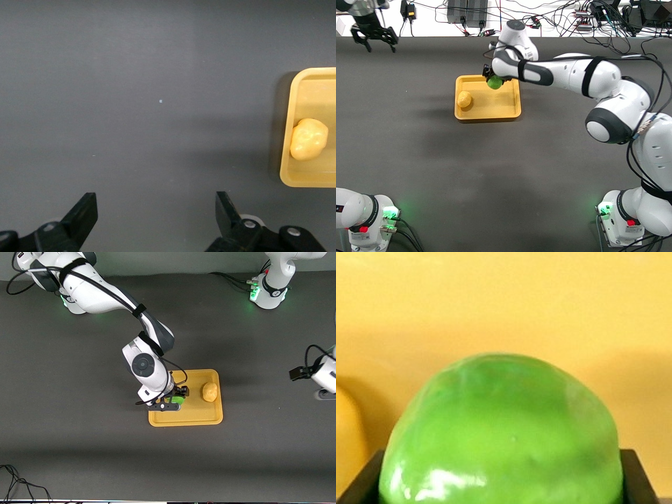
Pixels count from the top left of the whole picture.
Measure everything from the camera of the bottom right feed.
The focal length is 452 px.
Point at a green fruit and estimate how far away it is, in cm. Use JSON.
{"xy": [500, 469], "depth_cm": 11.6}
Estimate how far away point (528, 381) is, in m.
0.133
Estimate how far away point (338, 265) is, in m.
0.278
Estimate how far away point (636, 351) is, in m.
0.243
